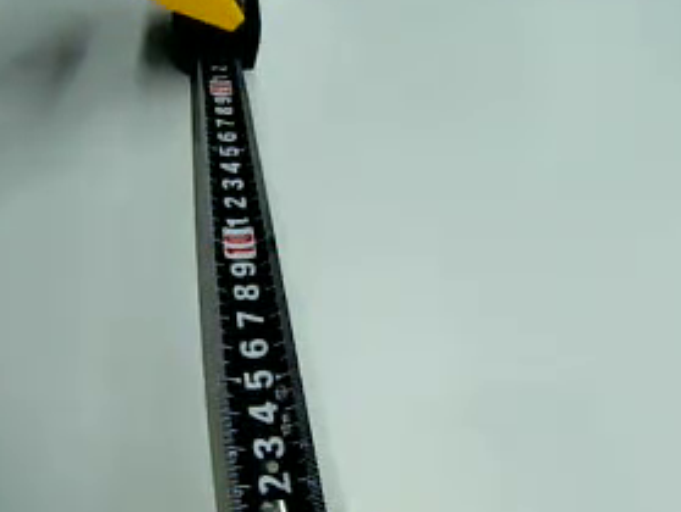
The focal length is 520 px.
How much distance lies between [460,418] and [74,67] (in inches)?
10.63

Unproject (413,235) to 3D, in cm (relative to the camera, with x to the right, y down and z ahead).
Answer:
(2.8, -0.8, 19.5)

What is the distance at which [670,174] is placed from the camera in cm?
24.9

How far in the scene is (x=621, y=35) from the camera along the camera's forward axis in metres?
0.374

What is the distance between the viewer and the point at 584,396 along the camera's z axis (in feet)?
0.522

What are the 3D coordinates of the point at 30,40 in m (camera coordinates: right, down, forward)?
(-0.204, -0.149, 0.281)

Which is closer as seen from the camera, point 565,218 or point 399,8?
point 565,218

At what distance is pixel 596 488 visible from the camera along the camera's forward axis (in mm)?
138

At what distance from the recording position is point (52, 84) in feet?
0.805

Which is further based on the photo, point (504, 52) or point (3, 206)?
point (504, 52)

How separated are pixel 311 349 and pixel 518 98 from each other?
195 millimetres

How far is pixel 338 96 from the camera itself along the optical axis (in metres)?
0.248

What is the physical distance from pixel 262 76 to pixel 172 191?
9.3 cm

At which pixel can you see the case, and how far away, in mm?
[245, 30], 242 mm

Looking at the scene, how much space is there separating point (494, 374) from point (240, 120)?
0.144 m

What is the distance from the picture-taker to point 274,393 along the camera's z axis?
0.436ft

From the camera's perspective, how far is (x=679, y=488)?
139 mm

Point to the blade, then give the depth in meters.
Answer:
(247, 337), 0.145 meters

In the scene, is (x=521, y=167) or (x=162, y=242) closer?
(x=162, y=242)
